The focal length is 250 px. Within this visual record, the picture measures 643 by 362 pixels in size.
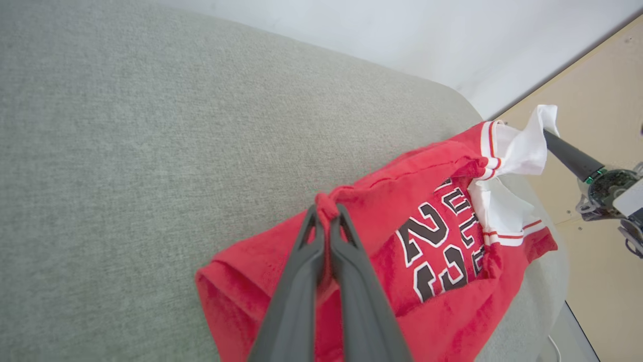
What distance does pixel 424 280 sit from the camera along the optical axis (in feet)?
0.639

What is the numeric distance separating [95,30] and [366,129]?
0.237m

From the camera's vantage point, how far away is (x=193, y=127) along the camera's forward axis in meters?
0.159

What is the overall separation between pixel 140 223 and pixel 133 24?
0.575ft

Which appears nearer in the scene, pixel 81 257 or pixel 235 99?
pixel 81 257

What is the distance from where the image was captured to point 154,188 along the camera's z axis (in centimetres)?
12.8

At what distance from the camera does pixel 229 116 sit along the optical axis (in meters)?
0.178

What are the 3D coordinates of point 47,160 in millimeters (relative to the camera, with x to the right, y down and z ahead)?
(-131, -16, 110)

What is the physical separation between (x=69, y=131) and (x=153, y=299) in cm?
9.8

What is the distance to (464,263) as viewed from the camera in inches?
9.16

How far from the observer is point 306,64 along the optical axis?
11.12 inches

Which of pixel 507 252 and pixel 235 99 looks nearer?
pixel 235 99

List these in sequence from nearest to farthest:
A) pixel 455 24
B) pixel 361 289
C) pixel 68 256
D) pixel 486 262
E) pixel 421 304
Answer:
1. pixel 361 289
2. pixel 68 256
3. pixel 421 304
4. pixel 486 262
5. pixel 455 24

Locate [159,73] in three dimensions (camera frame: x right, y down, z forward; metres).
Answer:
(-0.114, -0.084, 0.169)

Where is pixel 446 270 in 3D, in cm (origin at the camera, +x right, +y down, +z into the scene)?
(11.1, 6.9, 21.5)

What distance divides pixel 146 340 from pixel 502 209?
0.362 m

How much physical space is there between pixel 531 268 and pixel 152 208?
45.3 cm

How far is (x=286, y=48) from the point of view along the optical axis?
28.6cm

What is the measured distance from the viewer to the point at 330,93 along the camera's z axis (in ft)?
0.878

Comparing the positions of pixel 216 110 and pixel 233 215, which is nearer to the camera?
pixel 233 215

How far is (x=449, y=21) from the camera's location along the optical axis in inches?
23.55

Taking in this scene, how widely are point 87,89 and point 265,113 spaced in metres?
0.111

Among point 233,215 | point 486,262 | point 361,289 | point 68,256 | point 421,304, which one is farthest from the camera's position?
point 486,262
